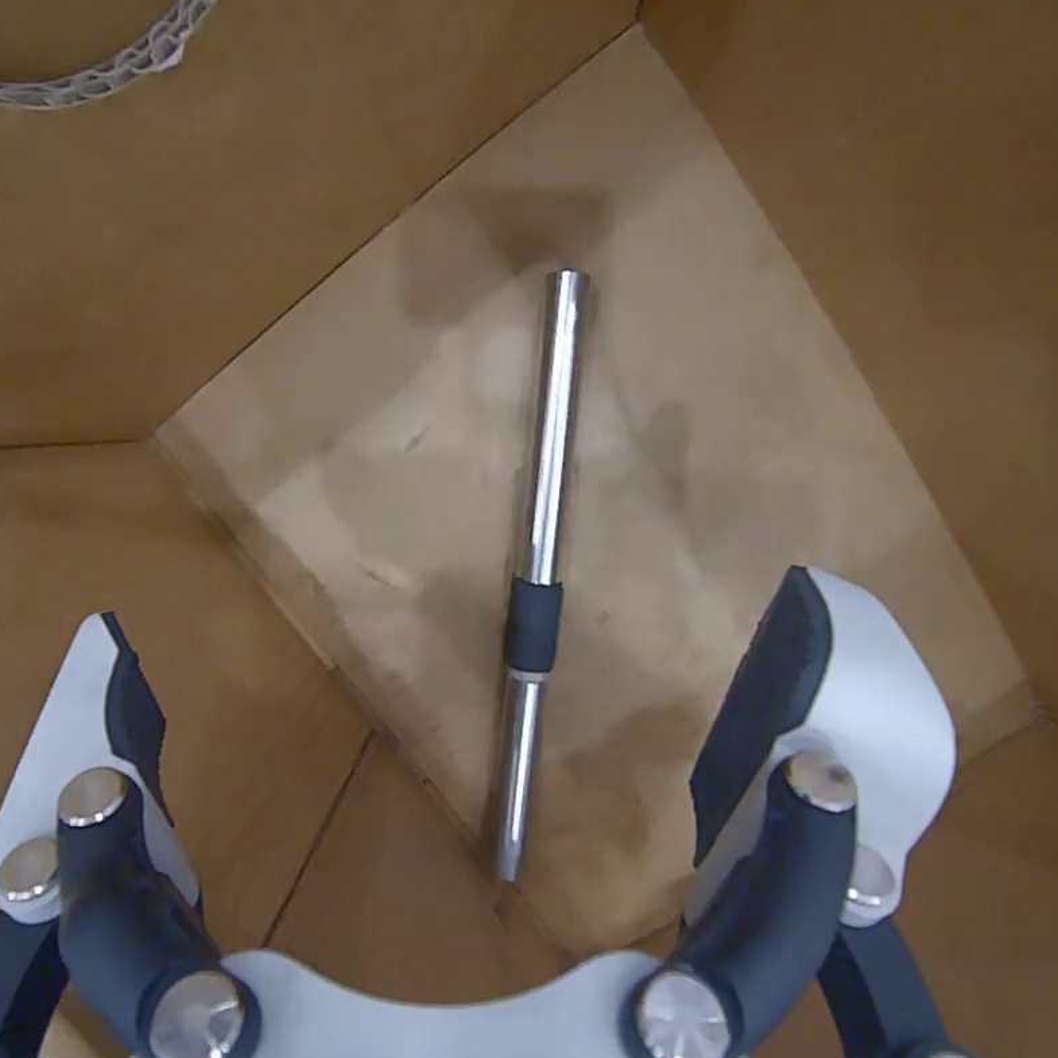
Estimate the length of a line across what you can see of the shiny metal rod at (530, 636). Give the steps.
Real size ~ 22.8 cm
Opposite edges: (502, 878), (575, 269)
Apparent size = sqrt((575 - 502)**2 + (878 - 269)**2) = 613 px
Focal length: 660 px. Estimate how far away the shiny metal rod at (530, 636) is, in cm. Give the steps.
Distance from the camera = focal length * real size / apparent size = 660 * 22.8 / 613 = 24.5 cm
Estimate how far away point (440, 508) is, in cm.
24.3
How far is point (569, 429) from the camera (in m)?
0.22
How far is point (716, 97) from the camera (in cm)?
18.7
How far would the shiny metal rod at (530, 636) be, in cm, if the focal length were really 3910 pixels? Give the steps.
Distance from the camera = focal length * real size / apparent size = 3910 * 22.8 / 613 = 145.4 cm
